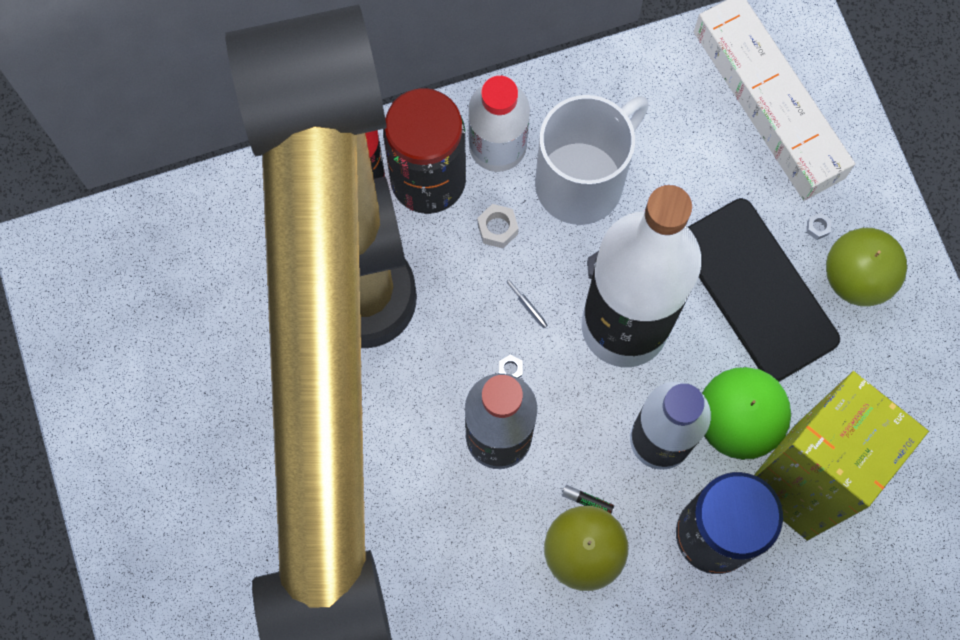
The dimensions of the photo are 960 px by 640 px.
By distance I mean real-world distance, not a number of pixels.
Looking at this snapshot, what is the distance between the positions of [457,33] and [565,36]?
0.194 m

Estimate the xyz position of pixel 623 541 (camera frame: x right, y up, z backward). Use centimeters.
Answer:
(11.4, -17.6, -116.1)

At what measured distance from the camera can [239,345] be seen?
1.254 m

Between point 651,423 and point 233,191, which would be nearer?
point 651,423

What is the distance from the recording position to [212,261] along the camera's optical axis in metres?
1.274

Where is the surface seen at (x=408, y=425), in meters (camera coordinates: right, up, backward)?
(-0.061, -0.089, -1.236)

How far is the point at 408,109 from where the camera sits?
117.4 centimetres

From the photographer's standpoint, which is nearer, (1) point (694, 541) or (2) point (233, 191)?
(1) point (694, 541)

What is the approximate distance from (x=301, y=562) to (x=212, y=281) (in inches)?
17.90

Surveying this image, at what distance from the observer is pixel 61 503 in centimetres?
121.8

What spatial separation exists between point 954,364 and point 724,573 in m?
0.273

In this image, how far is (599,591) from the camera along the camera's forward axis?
1.200 m

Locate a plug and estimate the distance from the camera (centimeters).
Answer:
(528, 306), 125.7 centimeters

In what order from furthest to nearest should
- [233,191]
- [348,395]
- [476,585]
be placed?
[233,191] → [476,585] → [348,395]

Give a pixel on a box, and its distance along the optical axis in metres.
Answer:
(773, 97), 1.277 metres

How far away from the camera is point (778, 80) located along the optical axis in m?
1.281

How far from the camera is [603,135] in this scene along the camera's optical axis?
49.92 inches

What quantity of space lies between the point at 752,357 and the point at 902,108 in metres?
0.945

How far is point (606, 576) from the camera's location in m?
1.153
